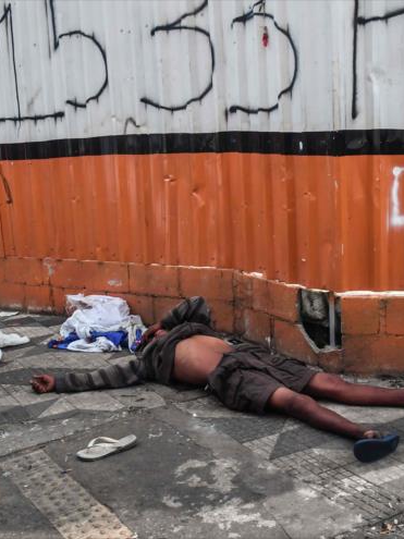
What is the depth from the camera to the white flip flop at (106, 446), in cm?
387.9
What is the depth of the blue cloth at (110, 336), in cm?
584.0
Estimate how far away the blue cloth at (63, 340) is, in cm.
591.4
